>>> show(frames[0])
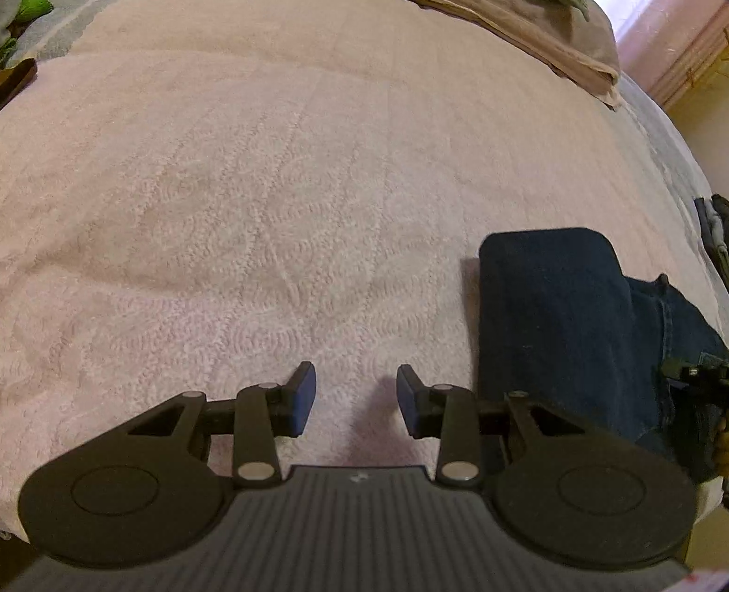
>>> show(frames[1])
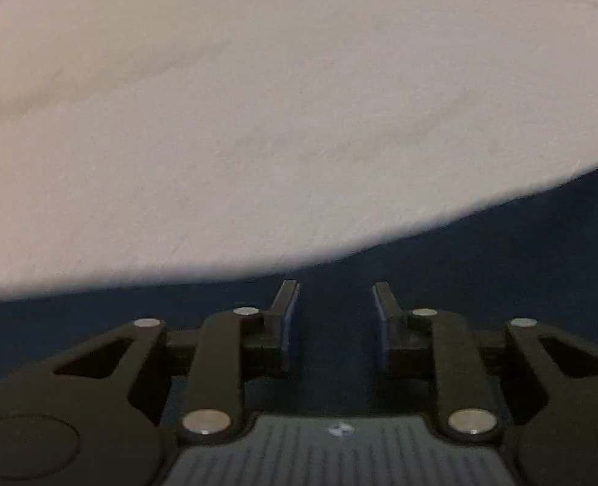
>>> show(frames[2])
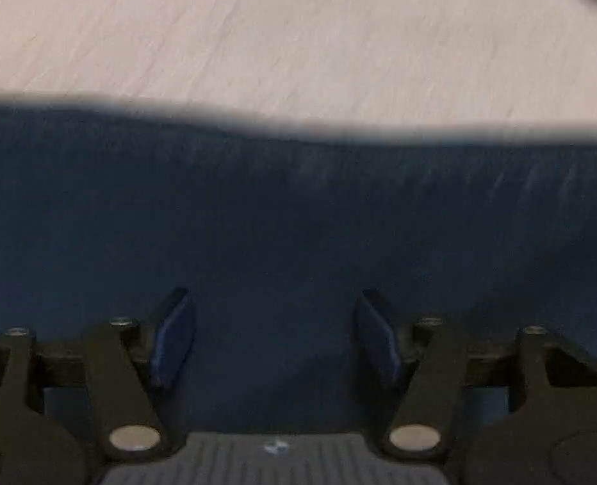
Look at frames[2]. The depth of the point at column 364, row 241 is 0.155 meters.
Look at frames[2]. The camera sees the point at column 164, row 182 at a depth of 0.166 meters.
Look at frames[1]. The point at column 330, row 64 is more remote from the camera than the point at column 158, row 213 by 0.043 meters.
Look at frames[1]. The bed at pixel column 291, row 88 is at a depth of 0.265 meters.
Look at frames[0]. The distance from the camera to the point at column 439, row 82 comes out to 0.336 meters.
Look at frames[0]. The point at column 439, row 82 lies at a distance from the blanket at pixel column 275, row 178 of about 0.252 meters.
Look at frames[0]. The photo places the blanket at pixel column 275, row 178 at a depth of 0.210 meters.
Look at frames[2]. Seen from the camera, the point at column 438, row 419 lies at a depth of 0.070 meters.
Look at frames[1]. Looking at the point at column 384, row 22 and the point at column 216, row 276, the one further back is the point at column 384, row 22.
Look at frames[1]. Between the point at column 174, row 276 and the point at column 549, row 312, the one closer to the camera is the point at column 549, row 312.
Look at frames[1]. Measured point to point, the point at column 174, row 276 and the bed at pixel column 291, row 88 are 0.134 meters apart.
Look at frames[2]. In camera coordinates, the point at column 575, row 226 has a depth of 0.147 meters.
